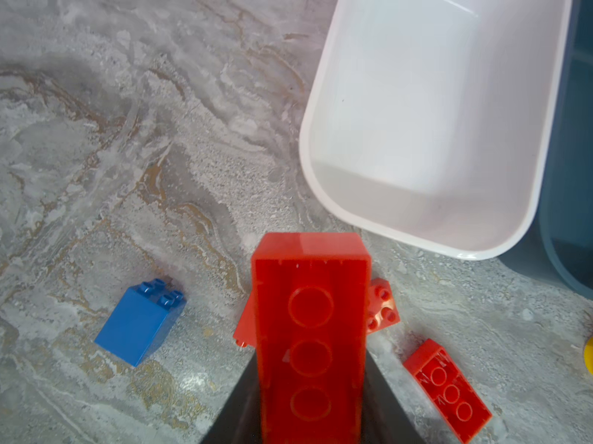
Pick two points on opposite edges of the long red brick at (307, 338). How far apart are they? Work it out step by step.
Real size ≈ 3.2 cm
Edges: (256, 338), (365, 338)
Size in the image = 365 - 256 = 109 px
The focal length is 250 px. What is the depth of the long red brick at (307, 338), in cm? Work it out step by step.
Depth = focal length × real size / size in the image = 250 × 3.2 / 109 = 7.3 cm
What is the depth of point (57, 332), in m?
0.190
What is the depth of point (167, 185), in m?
0.207
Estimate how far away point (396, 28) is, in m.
0.234
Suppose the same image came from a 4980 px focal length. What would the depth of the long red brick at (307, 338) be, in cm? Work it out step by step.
Depth = focal length × real size / size in the image = 4980 × 3.2 / 109 = 146.2 cm
